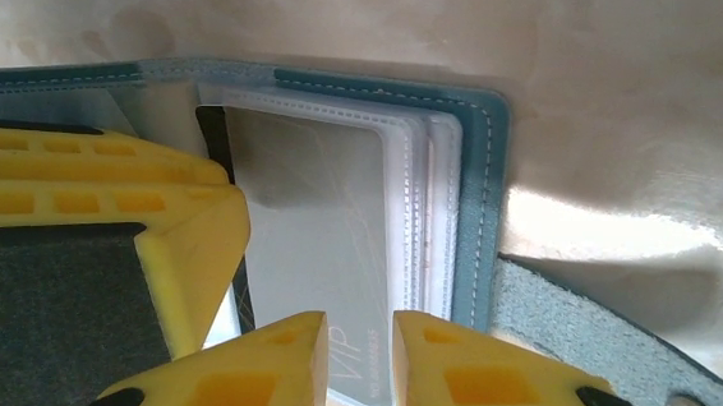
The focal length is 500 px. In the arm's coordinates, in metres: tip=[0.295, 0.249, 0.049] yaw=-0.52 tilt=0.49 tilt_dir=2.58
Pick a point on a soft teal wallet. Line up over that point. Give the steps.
Soft teal wallet: at (503, 295)
Going straight down, the gripper lands at: (420, 249)
Offset right in the picture ≈ 0.020 m
Offset up in the picture ≈ -0.014 m
Picture right, in the arm's axes = (cos(yaw), sin(yaw)) = (cos(-0.52), sin(-0.52)) = (0.868, -0.497)
Picture up, in the arm's axes = (-sin(yaw), cos(yaw)) = (0.497, 0.868)
Move = offset right × picture right + offset up × picture up = 0.020 × (0.868, -0.497) + (-0.014) × (0.497, 0.868) = (0.010, -0.022) m
Target = tip + move = (0.295, 0.249) + (0.010, -0.022) = (0.305, 0.227) m
Length of the move = √(0.010² + (-0.022)²) = 0.024 m
Lined up to begin with (within 0.02 m)? 0.024 ≥ 0.02, so no
